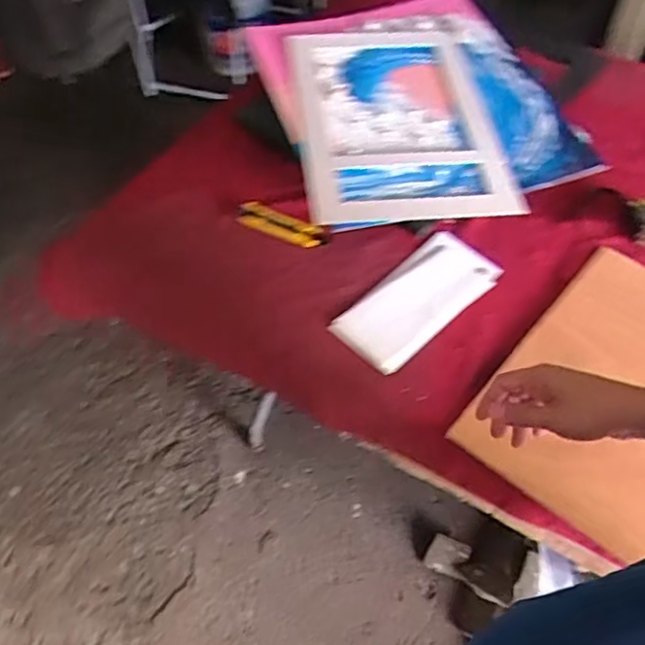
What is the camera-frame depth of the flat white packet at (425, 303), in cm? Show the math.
Edge pixels: (356, 354), (475, 249)
Physical size parallel to the image plane ≈ 21.9 cm
Apparent size = sqrt((475 - 356)^2 + (354 - 249)^2) = 159 px
Focal length ≈ 640 px
Depth = focal length * physical size / apparent size = 640 * 21.9 / 159 = 88.2 cm
